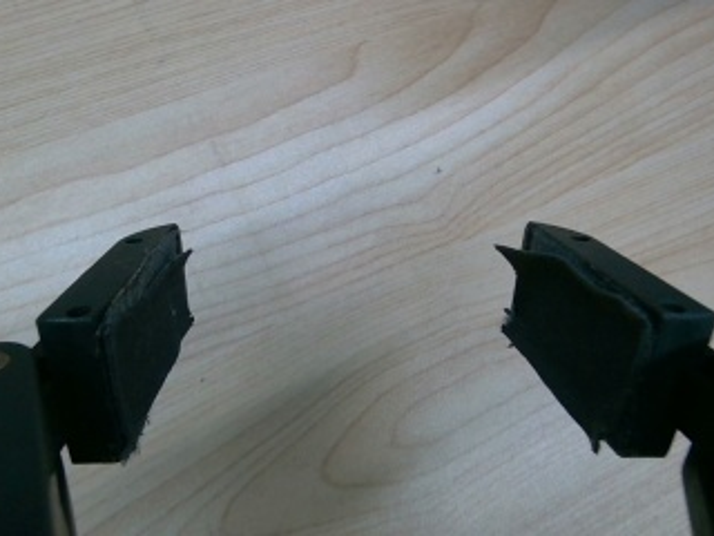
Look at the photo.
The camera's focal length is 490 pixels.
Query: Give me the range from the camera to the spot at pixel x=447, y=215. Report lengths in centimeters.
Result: approx. 16.4 centimeters
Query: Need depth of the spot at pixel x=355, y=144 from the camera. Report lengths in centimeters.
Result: approx. 16.8 centimeters
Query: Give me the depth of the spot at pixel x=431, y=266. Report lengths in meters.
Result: approx. 0.157 meters
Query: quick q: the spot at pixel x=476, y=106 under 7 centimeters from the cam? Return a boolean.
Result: false
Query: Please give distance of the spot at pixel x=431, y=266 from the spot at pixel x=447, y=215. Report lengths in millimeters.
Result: approx. 20 millimeters
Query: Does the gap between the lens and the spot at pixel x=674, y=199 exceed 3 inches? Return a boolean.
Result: true
